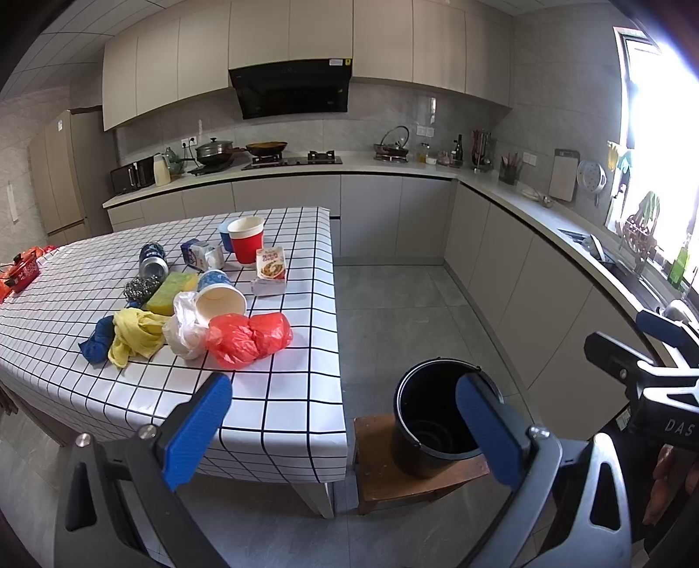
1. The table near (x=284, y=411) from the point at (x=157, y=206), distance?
roughly 216.3 centimeters
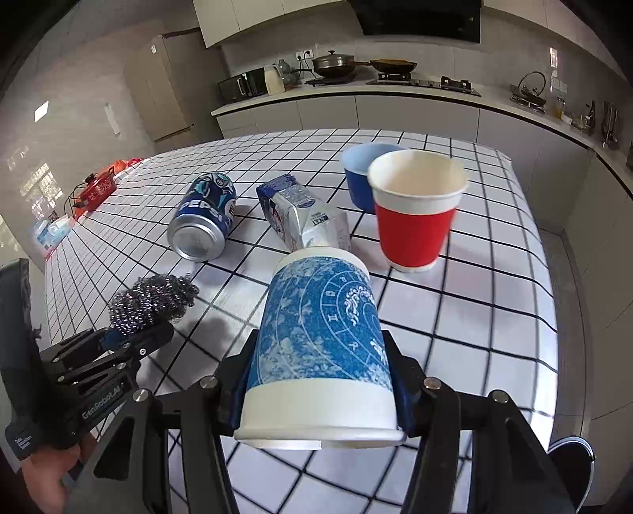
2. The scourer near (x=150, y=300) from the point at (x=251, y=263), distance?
roughly 10.4 centimeters
